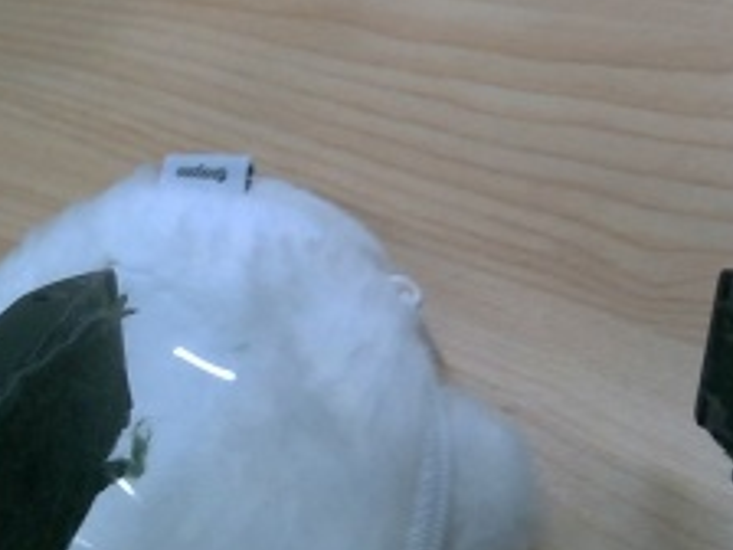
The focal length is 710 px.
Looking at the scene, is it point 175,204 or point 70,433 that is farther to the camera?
point 175,204

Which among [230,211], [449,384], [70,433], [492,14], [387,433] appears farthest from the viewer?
[492,14]

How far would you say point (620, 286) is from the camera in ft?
0.482

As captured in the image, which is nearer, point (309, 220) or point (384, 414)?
point (384, 414)

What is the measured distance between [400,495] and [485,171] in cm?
8.9

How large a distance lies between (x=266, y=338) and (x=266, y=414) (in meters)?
0.018

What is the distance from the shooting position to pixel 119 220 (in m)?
0.167

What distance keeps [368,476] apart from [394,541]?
0.43 inches

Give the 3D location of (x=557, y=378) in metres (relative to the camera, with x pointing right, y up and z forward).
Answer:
(0.037, -0.020, 0.140)

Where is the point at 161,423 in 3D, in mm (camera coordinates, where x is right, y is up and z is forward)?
(-36, -26, 124)

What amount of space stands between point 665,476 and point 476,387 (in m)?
0.037

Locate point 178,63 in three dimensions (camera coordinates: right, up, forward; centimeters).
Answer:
(-5.9, 6.6, 22.2)

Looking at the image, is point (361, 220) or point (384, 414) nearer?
point (384, 414)

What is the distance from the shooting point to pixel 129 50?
0.231 meters

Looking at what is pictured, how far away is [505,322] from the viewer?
14.9 centimetres

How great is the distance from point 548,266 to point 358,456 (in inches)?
2.56

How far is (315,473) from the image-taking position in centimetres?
11.1

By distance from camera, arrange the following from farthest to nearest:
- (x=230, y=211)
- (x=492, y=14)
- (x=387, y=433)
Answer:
(x=492, y=14) > (x=230, y=211) > (x=387, y=433)

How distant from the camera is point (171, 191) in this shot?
171 millimetres

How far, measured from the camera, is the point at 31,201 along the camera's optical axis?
20.3cm

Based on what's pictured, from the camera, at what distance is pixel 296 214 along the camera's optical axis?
0.162 m

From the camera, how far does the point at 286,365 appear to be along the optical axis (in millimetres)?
130

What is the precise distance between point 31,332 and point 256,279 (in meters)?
0.073
